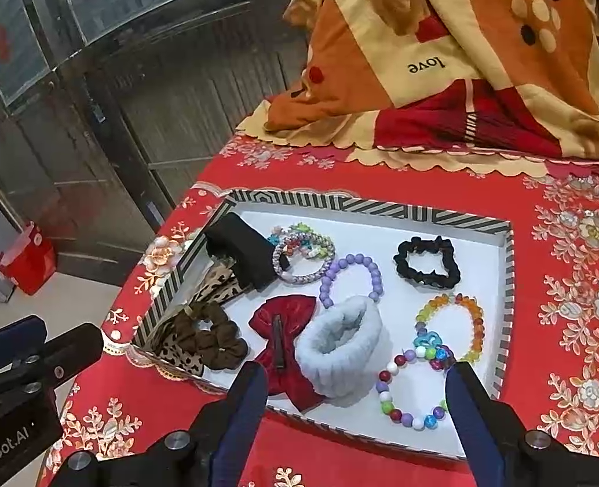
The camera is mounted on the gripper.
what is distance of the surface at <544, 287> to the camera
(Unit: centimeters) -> 28.7
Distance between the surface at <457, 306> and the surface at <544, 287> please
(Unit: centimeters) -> 9.6
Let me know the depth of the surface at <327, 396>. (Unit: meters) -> 0.259
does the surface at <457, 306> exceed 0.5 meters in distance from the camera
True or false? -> false
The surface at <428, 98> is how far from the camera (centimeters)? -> 50.1
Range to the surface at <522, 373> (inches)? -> 9.5
